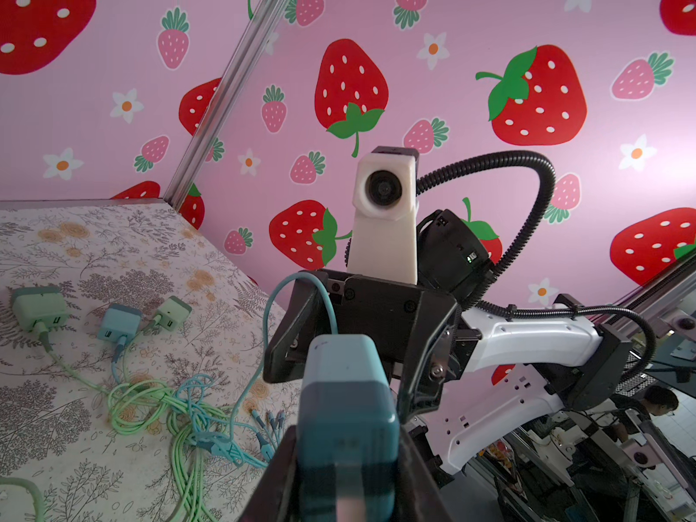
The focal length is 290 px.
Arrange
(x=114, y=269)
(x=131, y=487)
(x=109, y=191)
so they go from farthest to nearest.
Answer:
(x=109, y=191), (x=114, y=269), (x=131, y=487)

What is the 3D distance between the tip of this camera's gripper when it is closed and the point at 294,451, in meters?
0.020

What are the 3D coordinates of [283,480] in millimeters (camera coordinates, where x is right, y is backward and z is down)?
(-16, -69, 50)

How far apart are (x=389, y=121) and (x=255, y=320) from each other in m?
0.512

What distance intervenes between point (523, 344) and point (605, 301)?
0.485 m

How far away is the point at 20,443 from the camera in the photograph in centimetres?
27.6

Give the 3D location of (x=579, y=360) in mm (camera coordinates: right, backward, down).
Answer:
(298, -372, 121)

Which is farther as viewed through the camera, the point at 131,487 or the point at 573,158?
the point at 573,158

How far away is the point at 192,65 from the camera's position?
2.029ft

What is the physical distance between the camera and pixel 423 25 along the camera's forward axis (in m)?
0.621

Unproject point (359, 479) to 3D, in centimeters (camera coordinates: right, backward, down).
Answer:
(0.3, -7.3, 5.3)

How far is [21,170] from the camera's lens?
472mm

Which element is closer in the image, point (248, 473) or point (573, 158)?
point (248, 473)

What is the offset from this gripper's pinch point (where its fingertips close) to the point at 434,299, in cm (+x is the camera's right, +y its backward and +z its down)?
(5.3, -8.2, -3.3)

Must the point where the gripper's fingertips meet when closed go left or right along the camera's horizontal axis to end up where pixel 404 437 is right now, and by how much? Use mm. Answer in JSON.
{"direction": "right", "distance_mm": 18}

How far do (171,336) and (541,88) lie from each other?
81.5 cm

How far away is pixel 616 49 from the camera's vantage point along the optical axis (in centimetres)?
56.5

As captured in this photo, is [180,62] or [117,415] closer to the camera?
[117,415]

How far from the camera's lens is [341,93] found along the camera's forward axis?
26.74 inches

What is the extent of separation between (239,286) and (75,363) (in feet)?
1.159

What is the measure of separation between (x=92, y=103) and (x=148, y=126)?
0.394ft

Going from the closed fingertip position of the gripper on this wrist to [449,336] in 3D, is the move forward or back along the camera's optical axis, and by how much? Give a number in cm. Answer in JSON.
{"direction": "forward", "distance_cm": 8.6}

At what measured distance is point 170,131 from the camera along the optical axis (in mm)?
676

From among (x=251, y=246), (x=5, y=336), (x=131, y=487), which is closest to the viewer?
(x=131, y=487)

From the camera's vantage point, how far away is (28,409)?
0.976ft

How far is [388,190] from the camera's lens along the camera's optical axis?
0.600 ft

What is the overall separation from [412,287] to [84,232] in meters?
0.603
